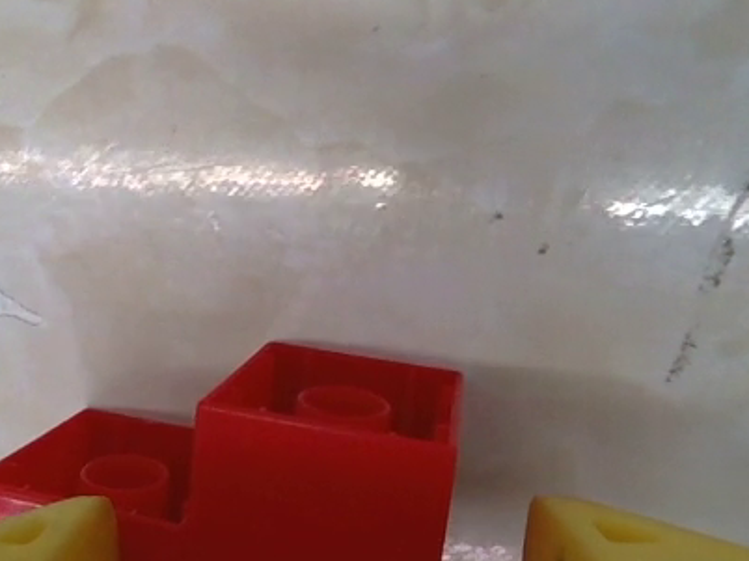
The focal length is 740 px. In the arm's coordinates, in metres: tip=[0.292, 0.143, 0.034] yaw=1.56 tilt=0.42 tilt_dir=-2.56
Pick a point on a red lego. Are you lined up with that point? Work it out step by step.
Red lego: pixel (325, 451)
Where the gripper would land: (323, 532)
Gap right in the image ~ 0.001 m
Gap up in the image ~ 0.013 m
Image right, in the arm's axes = (cos(yaw), sin(yaw)) = (cos(1.56), sin(1.56)) = (0.011, 1.000)
Image up, in the arm's axes = (-sin(yaw), cos(yaw)) = (-1.000, 0.011)
Move = gap right * image right + gap up * image up = 0.001 * (0.011, 1.000) + 0.013 * (-1.000, 0.011) = (-0.013, 0.001) m
Target = tip + move = (0.292, 0.143) + (-0.013, 0.001) = (0.279, 0.144) m
Distance to move = sqrt((-0.013)**2 + 0.001**2) = 0.013 m
Lined up (within 0.02 m)? 0.013 < 0.02, so yes
